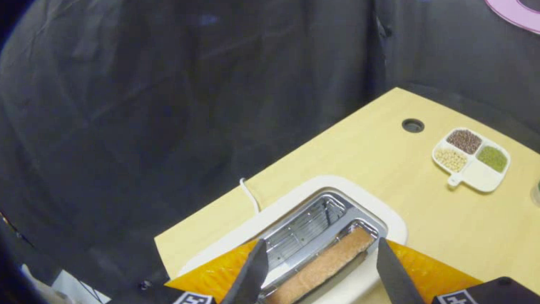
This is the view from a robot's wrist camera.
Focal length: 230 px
Tell me the distance from the camera to the spot at (440, 8). (Unit: m) Digits only.
0.40
Find the distance between the spot at (260, 128) and the spot at (451, 288). (Unit: m) Digits only.
0.70
Which of these two is further from the camera: the spot at (260, 128), the spot at (451, 288)?
spot at (260, 128)
Range to the spot at (421, 133) (m)? Digits only.
0.44
Tell me the distance between the spot at (291, 287) and the spot at (205, 162). (Unit: m) Digits only.
0.62
